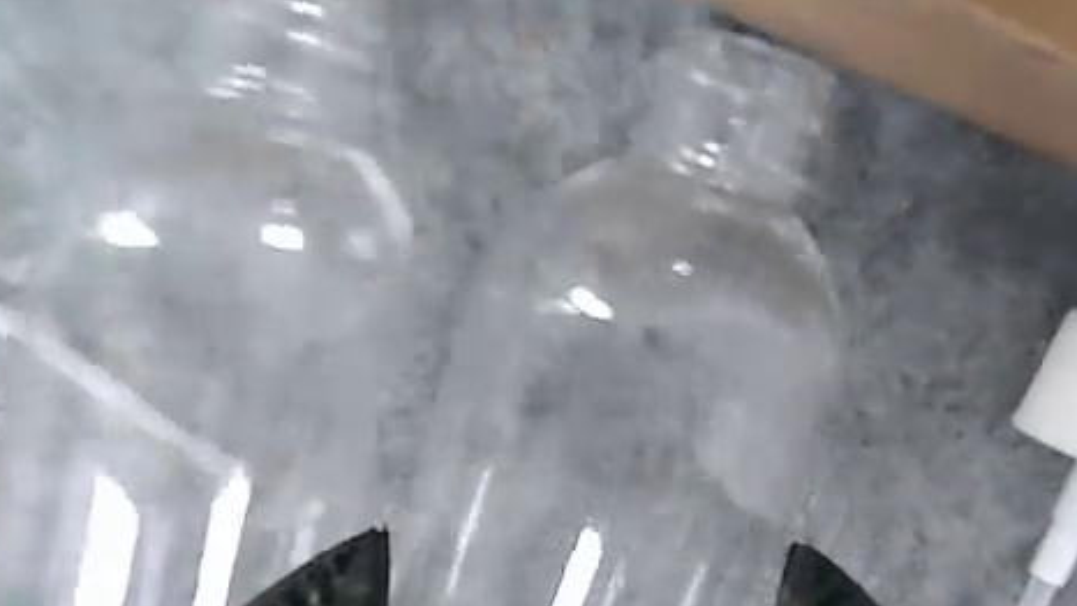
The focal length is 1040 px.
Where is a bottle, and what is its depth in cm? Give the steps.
Location: (188, 449)
Edges: (9, 384), (373, 448)
Apparent size = sqrt((373 - 9)^2 + (448 - 384)^2) = 370 px
Physical size: about 5.1 cm
Depth = focal length * physical size / apparent size = 1040 * 5.1 / 370 = 14.3 cm
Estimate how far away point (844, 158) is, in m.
0.138
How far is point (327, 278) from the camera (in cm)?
14.2
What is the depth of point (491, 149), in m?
0.138
